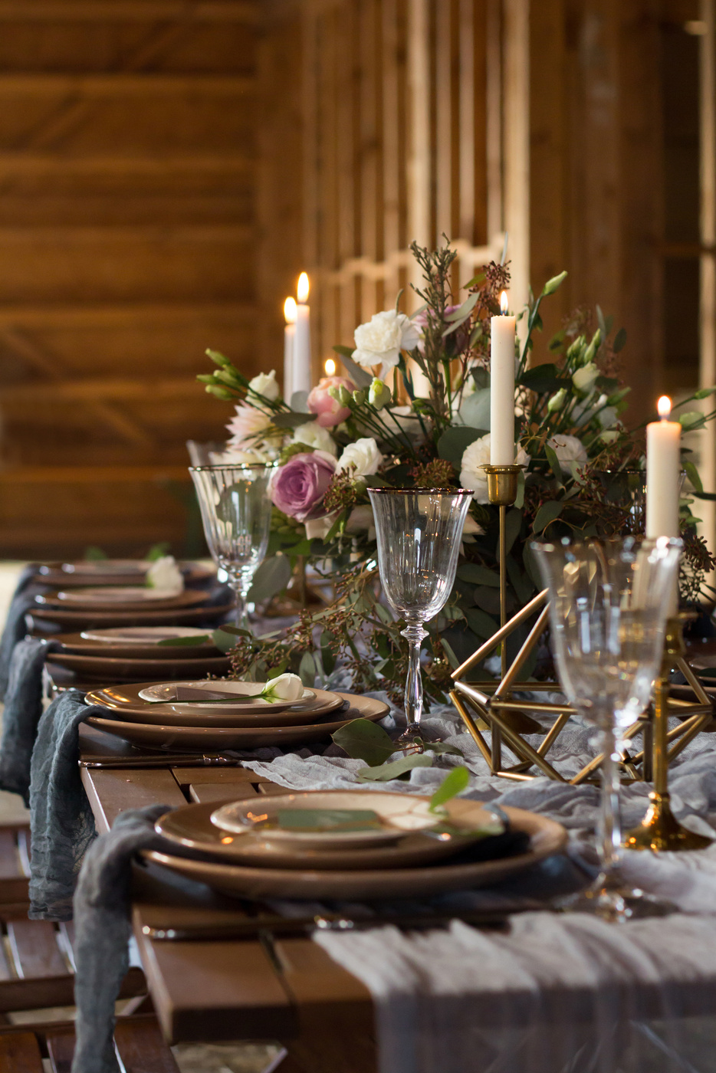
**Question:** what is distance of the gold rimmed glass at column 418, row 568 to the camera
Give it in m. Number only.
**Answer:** 1.64

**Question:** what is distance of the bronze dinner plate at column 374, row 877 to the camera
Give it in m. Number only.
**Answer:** 1.24

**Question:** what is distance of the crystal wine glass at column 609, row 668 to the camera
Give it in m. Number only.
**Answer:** 1.27

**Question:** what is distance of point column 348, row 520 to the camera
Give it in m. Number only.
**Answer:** 1.94

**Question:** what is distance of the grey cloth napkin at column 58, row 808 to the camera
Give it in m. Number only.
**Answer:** 1.69

